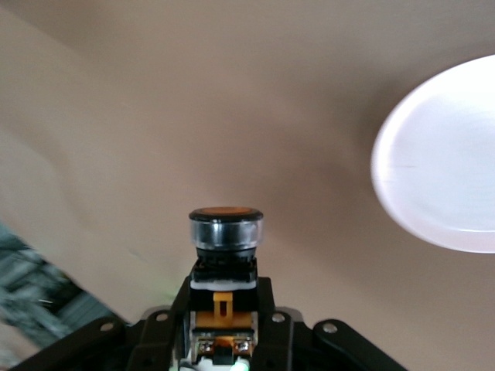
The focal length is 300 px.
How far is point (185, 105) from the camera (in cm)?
38.3
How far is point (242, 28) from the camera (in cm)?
31.4
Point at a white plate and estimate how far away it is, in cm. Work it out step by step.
Pixel: (434, 158)
Edges: (433, 77), (433, 243)
Size in the image = 243 - 77 = 166 px
Real size ~ 16.5 cm
Distance from the camera = focal length * real size / size in the image = 300 * 16.5 / 166 = 29.8 cm
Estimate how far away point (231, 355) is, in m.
0.12
